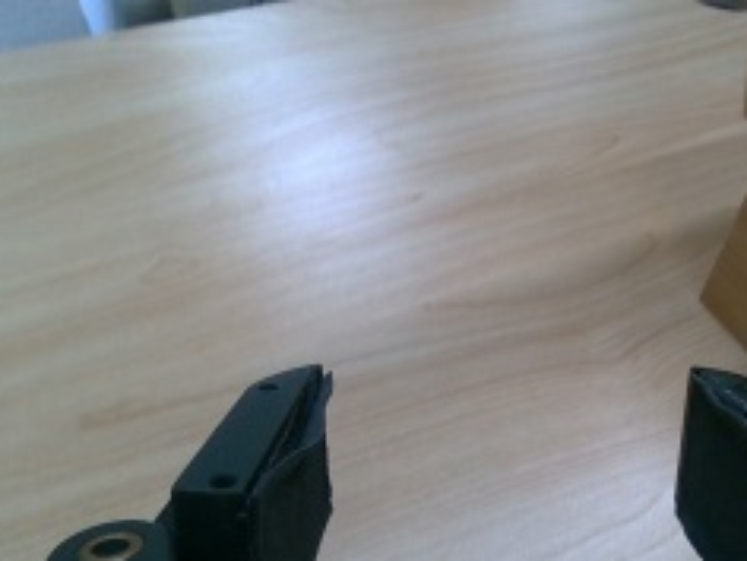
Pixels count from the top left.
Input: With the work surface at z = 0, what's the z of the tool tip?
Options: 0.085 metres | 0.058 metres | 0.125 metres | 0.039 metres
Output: 0.085 metres
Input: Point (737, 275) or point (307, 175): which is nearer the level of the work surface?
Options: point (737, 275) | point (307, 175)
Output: point (307, 175)
